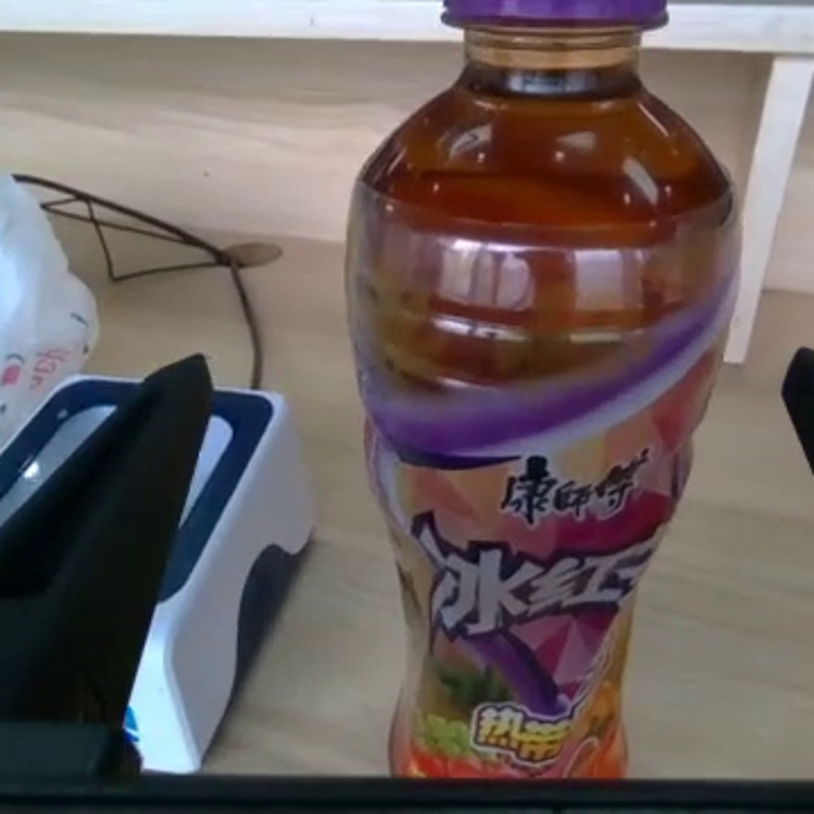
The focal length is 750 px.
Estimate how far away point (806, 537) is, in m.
0.300
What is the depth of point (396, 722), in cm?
19.9
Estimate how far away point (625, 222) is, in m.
0.096
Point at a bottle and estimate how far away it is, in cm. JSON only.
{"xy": [546, 227], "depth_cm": 9.6}
